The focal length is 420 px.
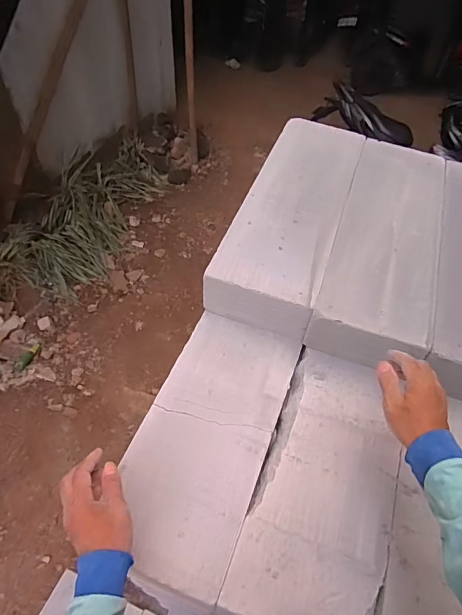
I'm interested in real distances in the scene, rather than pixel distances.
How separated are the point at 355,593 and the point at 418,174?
2.728 ft

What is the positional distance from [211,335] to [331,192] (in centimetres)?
39.5

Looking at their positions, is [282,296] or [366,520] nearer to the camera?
[366,520]

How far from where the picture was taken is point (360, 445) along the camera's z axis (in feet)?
2.130

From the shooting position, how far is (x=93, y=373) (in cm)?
278.8

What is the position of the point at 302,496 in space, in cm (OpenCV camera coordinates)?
(10.5, 27.5, 59.3)

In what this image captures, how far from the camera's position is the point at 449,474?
423mm

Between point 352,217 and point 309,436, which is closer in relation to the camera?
point 309,436

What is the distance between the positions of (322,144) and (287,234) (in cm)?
33.0

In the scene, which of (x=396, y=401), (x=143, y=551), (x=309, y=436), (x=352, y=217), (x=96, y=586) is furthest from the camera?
(x=352, y=217)

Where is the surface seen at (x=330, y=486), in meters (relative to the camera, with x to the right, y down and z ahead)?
(0.149, 0.267, 0.606)

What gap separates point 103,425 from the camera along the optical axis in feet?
8.405

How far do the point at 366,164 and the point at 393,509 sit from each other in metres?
0.719

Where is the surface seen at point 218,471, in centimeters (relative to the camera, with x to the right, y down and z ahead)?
(-1.6, 24.5, 61.3)

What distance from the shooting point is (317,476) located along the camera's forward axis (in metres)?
0.614

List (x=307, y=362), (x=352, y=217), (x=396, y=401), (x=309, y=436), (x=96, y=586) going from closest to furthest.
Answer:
(x=96, y=586), (x=396, y=401), (x=309, y=436), (x=307, y=362), (x=352, y=217)

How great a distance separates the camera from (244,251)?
2.529 feet

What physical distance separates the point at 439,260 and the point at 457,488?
0.487 metres

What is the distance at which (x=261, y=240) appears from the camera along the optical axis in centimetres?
79.0

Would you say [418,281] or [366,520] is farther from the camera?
[418,281]

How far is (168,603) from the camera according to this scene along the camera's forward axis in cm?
124.6

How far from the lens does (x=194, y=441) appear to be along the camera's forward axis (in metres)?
0.634

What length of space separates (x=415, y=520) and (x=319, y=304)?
0.352 meters
